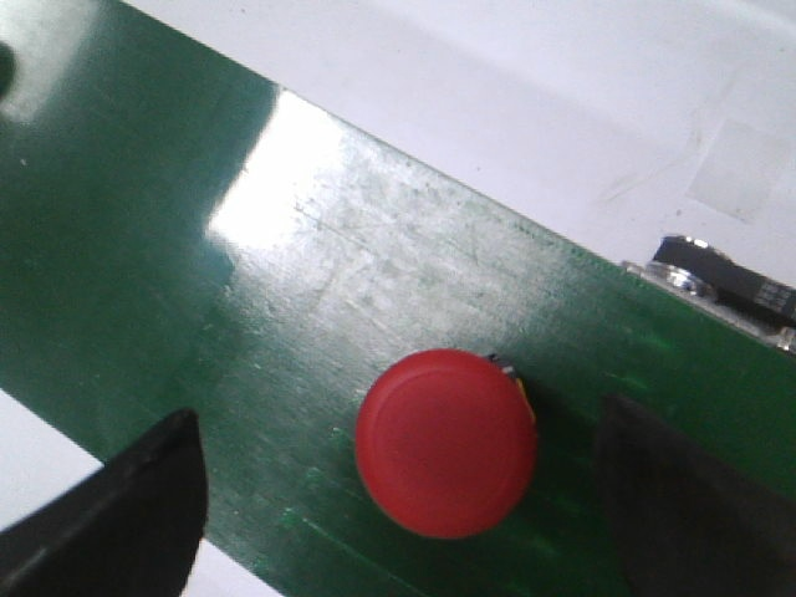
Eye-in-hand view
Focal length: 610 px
If I'm looking through this camera, how far away is the red button? Answer in millimeters.
Roughly 131 mm from the viewpoint.
How far must the arm move sideways so the gripper is aligned with the red button? Answer in millimeters.
Approximately 8 mm to the right.
